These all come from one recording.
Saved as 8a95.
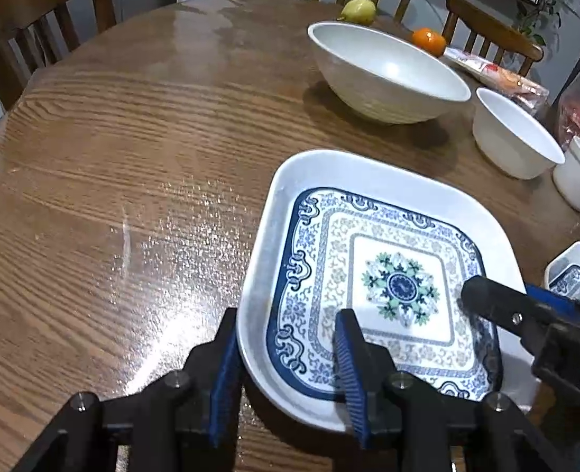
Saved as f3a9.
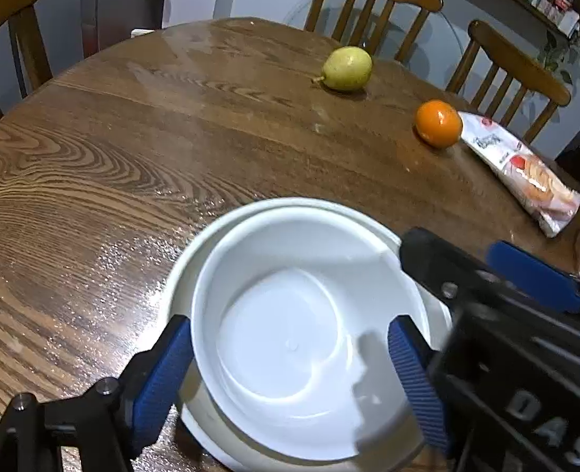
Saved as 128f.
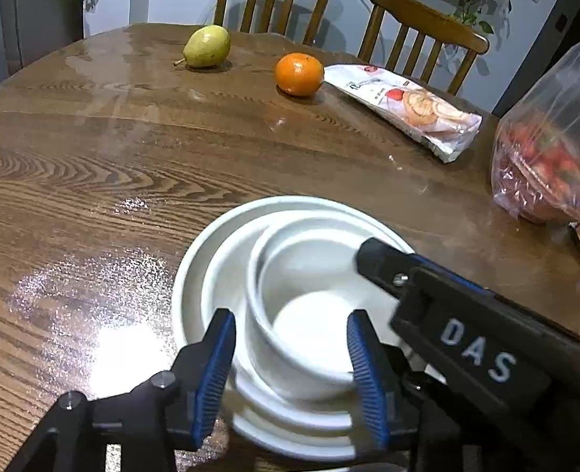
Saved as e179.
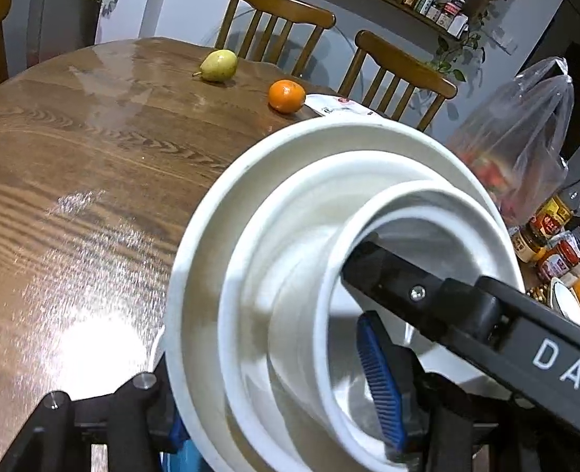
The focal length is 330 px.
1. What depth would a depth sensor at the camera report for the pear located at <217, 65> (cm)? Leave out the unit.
46.3
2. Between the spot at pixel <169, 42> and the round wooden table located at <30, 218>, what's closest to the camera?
round wooden table located at <30, 218>
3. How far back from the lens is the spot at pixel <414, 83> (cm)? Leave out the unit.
106.9
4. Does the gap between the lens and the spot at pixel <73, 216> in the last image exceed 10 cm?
Yes.
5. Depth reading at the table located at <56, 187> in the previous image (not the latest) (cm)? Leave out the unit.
21.3
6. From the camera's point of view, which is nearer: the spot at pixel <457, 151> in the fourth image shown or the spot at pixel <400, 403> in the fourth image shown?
spot at pixel <400, 403> in the fourth image shown
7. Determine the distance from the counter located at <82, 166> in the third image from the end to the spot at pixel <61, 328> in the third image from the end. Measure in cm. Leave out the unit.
12.8
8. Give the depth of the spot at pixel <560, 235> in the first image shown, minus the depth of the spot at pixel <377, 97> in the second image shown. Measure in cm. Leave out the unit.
-15.9
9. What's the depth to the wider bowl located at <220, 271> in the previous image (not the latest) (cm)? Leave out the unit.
14.3
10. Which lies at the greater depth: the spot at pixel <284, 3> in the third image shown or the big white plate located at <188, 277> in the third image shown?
spot at pixel <284, 3> in the third image shown
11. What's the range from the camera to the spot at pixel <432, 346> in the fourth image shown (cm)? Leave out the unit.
12.6
